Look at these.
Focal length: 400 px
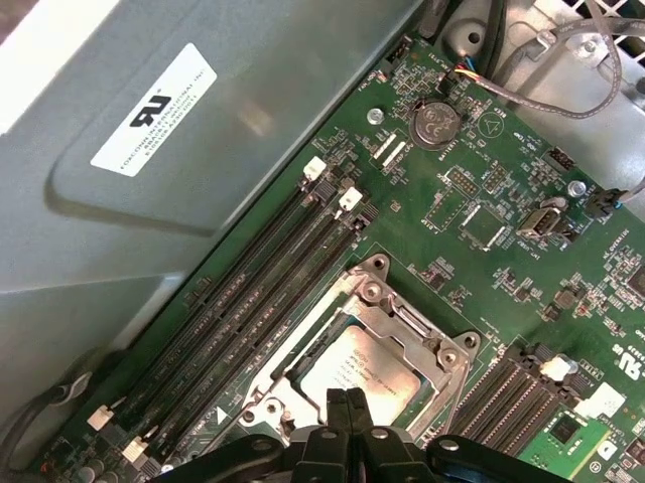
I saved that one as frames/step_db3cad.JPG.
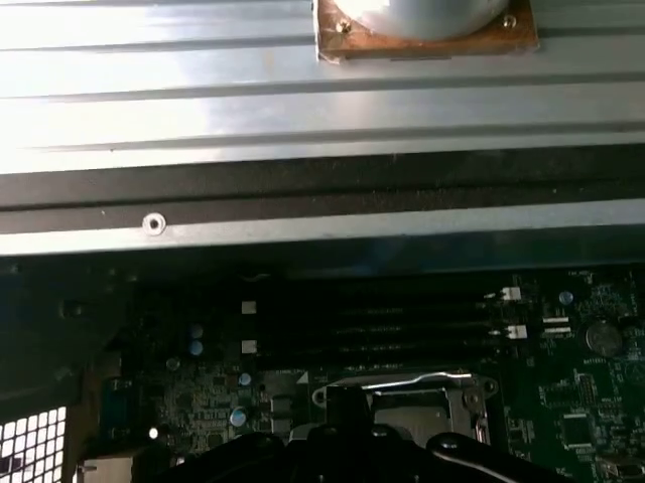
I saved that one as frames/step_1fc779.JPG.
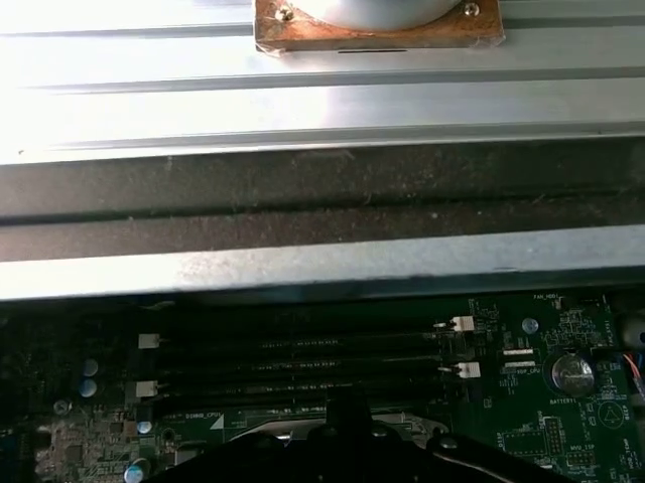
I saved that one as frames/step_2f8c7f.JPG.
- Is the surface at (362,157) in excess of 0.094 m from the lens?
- No
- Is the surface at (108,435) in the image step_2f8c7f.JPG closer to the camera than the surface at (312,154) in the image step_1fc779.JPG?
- Yes
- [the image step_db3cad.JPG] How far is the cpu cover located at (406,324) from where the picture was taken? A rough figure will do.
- 0.18 m
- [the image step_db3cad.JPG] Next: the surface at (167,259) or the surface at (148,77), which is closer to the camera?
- The surface at (148,77)
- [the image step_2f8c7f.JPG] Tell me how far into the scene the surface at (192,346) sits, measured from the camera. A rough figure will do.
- 0.19 m
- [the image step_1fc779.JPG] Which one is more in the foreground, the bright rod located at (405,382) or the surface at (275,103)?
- The bright rod located at (405,382)
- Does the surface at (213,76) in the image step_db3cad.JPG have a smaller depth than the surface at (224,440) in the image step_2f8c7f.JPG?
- Yes
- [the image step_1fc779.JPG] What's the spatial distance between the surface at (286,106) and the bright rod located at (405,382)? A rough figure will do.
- 0.20 m
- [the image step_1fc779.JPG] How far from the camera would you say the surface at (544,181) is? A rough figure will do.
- 0.09 m
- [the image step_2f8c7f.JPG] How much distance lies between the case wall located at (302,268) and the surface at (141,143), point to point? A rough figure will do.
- 0.23 m
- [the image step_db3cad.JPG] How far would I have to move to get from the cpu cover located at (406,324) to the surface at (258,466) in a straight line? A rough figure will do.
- 0.10 m
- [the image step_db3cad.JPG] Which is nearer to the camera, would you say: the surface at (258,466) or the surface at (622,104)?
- The surface at (258,466)
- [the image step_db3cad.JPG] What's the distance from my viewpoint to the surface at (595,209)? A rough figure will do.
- 0.18 m
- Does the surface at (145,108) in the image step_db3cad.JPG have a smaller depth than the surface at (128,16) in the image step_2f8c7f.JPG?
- Yes
